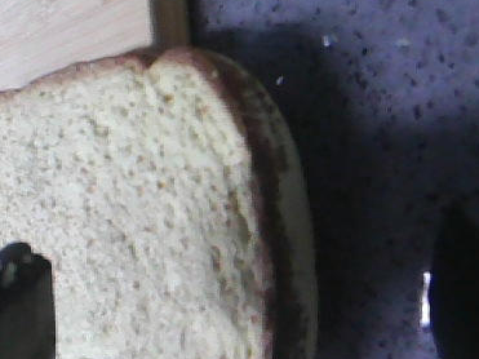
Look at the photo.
The bread near (x=147, y=173) never gets reached by a sideways scan starting at the image centre if the scan goes which way, left or right?
(A) left
(B) right
B
Would a gripper starting at the left edge of the image have less or more risk of hitting the bread near (x=147, y=173) than one at the right edge?
(A) less
(B) more
B
